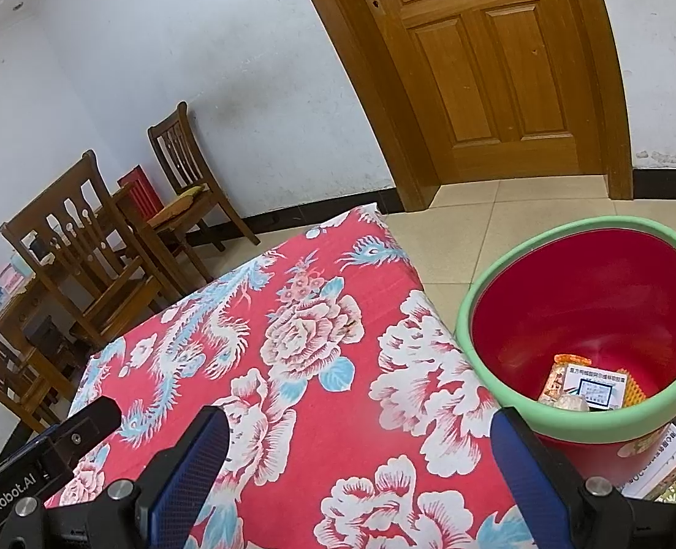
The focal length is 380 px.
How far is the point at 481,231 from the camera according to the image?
4.346ft

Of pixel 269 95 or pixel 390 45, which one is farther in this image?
pixel 269 95

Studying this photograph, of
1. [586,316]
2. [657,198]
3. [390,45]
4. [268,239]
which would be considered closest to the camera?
[586,316]

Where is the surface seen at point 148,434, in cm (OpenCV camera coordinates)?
(-21.3, 17.0, 35.2)

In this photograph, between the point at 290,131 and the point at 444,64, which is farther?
the point at 290,131

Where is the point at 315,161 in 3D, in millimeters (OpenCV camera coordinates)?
(-111, -535, 1730)

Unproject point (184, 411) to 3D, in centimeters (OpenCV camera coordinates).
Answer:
(-16.4, 14.1, 35.6)

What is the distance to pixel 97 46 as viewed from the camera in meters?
1.719

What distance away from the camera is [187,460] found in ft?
0.275

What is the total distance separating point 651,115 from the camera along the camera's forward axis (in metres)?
0.854

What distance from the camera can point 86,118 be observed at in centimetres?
222.1

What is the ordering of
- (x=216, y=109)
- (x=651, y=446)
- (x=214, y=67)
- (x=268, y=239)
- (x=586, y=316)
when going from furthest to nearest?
(x=268, y=239)
(x=216, y=109)
(x=214, y=67)
(x=586, y=316)
(x=651, y=446)

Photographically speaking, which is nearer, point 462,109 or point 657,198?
point 657,198

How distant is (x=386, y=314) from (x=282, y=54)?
4.806ft

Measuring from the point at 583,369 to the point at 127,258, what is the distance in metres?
1.426

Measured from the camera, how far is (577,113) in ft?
3.845

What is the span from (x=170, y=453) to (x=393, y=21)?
5.409ft

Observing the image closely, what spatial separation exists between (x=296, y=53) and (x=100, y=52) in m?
1.488

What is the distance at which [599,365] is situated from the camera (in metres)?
0.415

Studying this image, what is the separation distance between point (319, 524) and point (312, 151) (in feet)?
5.446

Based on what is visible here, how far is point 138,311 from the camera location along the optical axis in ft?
4.094

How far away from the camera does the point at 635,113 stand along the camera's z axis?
0.885 m

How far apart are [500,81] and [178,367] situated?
1.476 m
